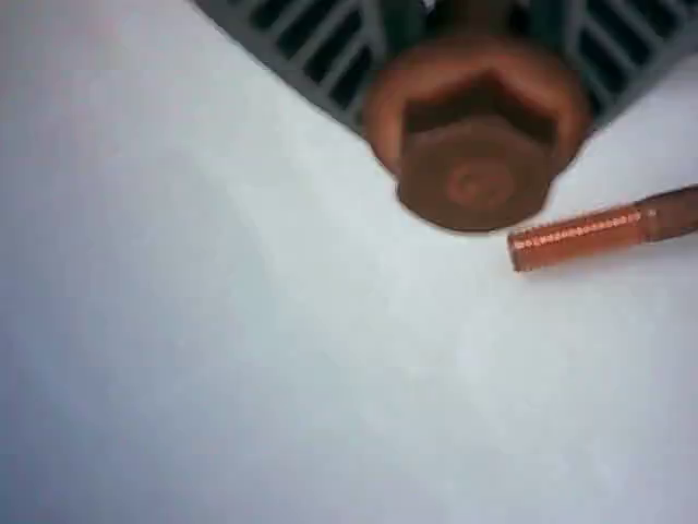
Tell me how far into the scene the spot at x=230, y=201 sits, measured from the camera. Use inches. Around 9.1 inches.
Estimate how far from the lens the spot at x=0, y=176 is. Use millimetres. Around 237 millimetres.
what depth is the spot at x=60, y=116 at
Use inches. Around 8.9 inches.
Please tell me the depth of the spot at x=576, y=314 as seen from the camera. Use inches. Around 9.1 inches.
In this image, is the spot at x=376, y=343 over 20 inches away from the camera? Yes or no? No.
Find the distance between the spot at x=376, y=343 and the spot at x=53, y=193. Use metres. Around 0.173 metres.
